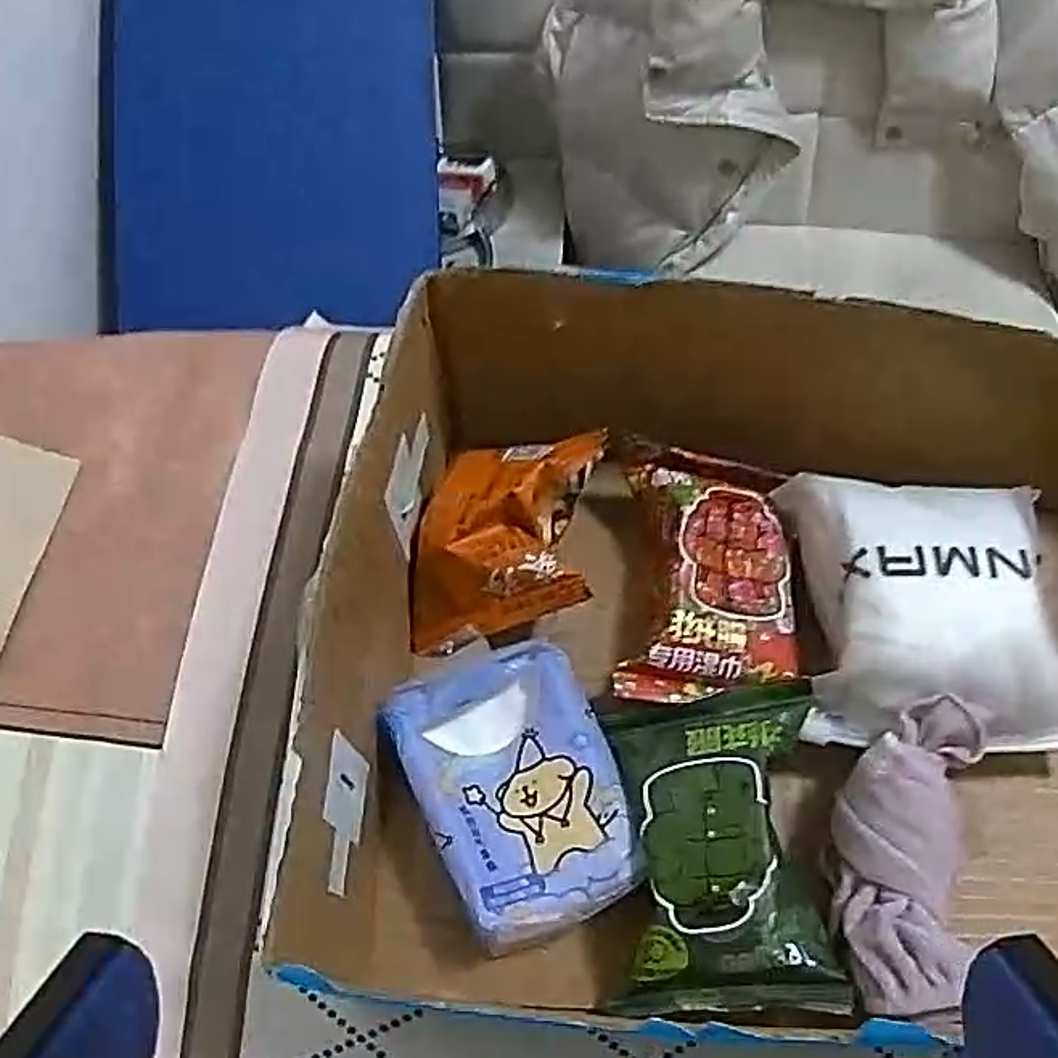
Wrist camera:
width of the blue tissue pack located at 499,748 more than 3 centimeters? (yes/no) Yes
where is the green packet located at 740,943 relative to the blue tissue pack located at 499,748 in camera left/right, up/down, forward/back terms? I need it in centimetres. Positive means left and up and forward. (-8.0, -5.9, -4.5)
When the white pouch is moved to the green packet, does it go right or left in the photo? left
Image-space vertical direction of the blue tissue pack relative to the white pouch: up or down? down
